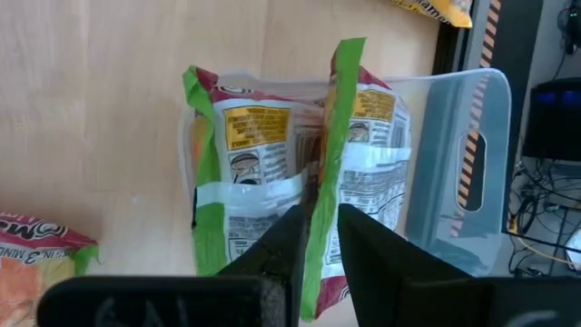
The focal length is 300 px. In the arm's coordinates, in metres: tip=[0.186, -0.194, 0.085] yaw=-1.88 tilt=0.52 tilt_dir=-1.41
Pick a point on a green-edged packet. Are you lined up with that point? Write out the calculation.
Green-edged packet: at (338, 145)
Where the gripper would land: (308, 210)
Gap right in the image ≈ 0.012 m
Gap up in the image ≈ 0.026 m
Image right, in the arm's axes = (cos(yaw), sin(yaw)) = (cos(-1.88), sin(-1.88)) = (-0.304, -0.953)
Image up, in the arm's axes = (-sin(yaw), cos(yaw)) = (0.953, -0.304)
Move = gap right × image right + gap up × image up = 0.012 × (-0.304, -0.953) + 0.026 × (0.953, -0.304) = (0.021, -0.019) m
Target = tip + move = (0.186, -0.194) + (0.021, -0.019) = (0.207, -0.213) m
Distance to move = √(0.021² + (-0.019)²) = 0.028 m
Lined up (within 0.02 m)? 0.028 ≥ 0.02, so no
